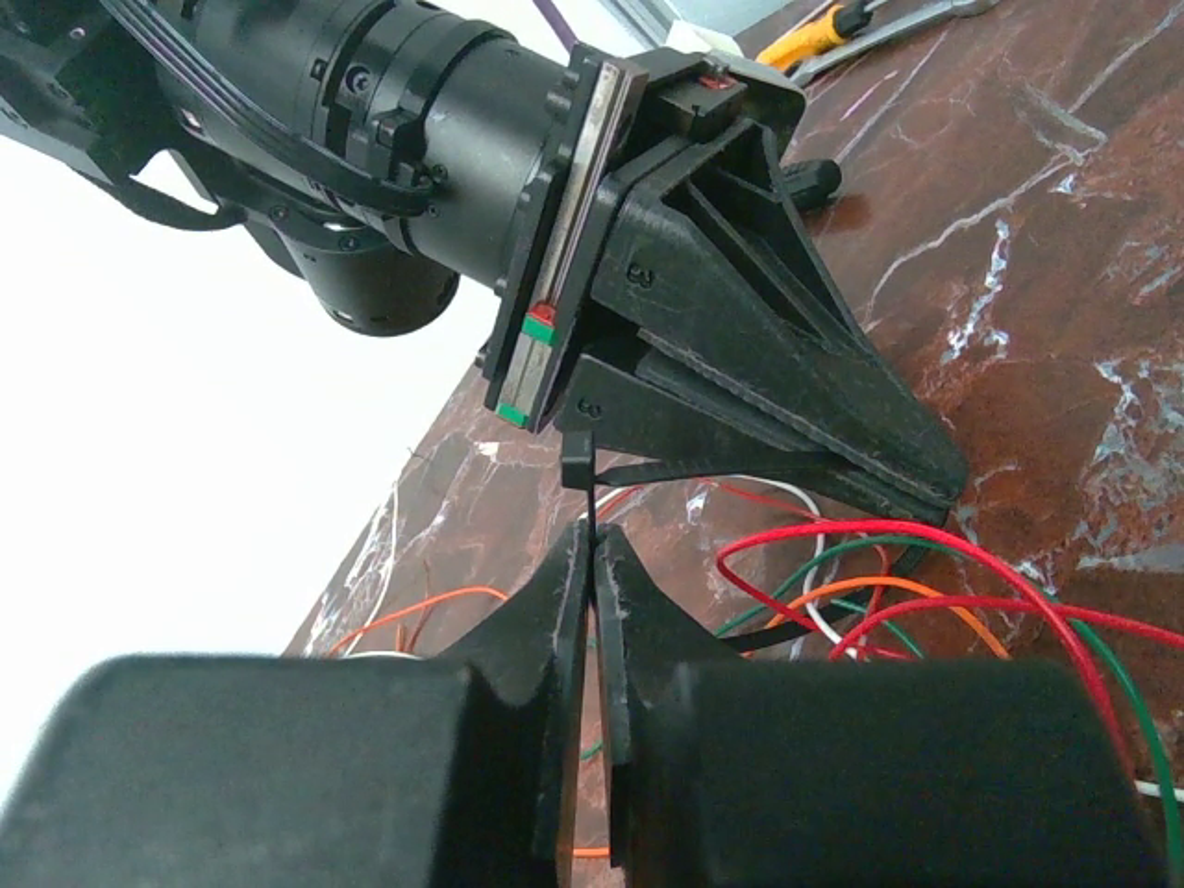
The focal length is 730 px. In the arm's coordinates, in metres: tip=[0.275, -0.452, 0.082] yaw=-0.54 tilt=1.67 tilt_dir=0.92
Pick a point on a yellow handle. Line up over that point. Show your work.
Yellow handle: at (816, 37)
Going straight down, the gripper lands at: (813, 681)
Offset right in the image ≈ 0.101 m
Offset up in the image ≈ 0.337 m
Image right, in the arm's axes = (cos(yaw), sin(yaw)) = (cos(-0.54), sin(-0.54)) = (0.858, -0.514)
Image up, in the arm's axes = (-sin(yaw), cos(yaw)) = (0.514, 0.858)
Move = offset right × image right + offset up × image up = 0.101 × (0.858, -0.514) + 0.337 × (0.514, 0.858) = (0.260, 0.237) m
Target = tip + move = (0.275, -0.452) + (0.260, 0.237) = (0.535, -0.215) m
Length of the move = √(0.260² + 0.237²) = 0.352 m
Lined up before the move (within 0.02 m)? 0.352 ≥ 0.02, so no
